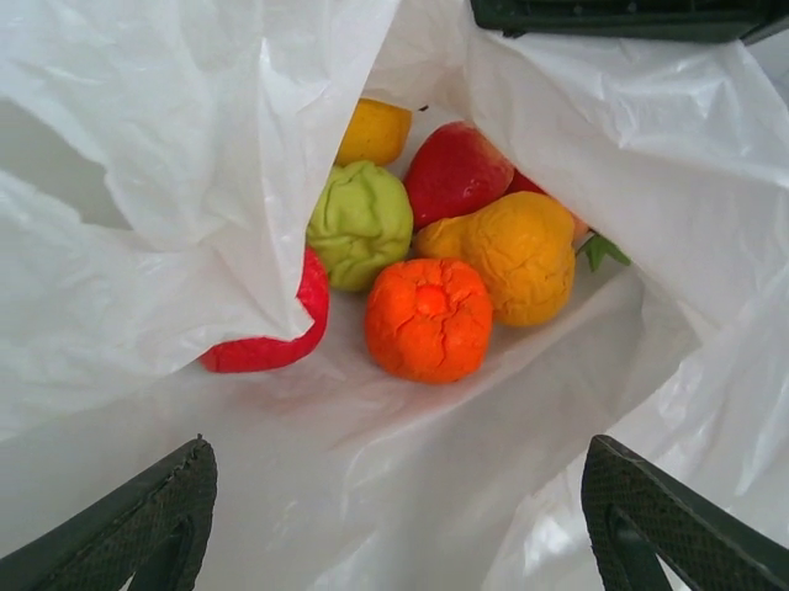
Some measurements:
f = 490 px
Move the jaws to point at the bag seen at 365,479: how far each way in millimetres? Left by 14 millimetres; down by 96 millimetres.
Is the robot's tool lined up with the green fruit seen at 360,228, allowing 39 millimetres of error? Yes.
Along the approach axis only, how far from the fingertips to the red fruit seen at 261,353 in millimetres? Approximately 98 millimetres.
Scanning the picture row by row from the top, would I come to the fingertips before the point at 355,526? Yes.
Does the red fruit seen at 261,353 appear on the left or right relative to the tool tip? Left.
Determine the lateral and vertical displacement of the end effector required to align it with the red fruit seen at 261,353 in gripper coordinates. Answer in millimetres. Left by 56 millimetres; down by 40 millimetres.
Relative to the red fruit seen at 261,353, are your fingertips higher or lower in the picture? Lower.
